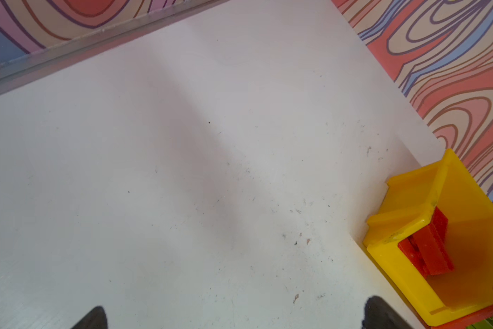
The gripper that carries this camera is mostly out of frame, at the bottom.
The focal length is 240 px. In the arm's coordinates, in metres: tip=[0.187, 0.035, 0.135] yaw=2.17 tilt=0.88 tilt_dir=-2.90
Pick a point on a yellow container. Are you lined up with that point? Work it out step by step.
Yellow container: at (446, 296)
Spot straight below the gripper: (155, 296)
Offset right in the picture ≈ 0.344 m
Offset up in the picture ≈ -0.009 m
Picture right, in the arm's axes = (cos(yaw), sin(yaw)) = (cos(2.17), sin(2.17)) = (-0.564, 0.826)
Picture up, in the arm's axes = (-sin(yaw), cos(yaw)) = (-0.826, -0.564)
Move = offset right × picture right + offset up × picture up = 0.344 × (-0.564, 0.826) + (-0.009) × (-0.826, -0.564) = (-0.187, 0.289) m
New position = tip + move = (0.187, 0.035) + (-0.187, 0.289) = (0.000, 0.324) m
Length of the move = √((-0.187)² + 0.289²) = 0.344 m
Lined up (within 0.02 m)? 0.344 ≥ 0.02, so no
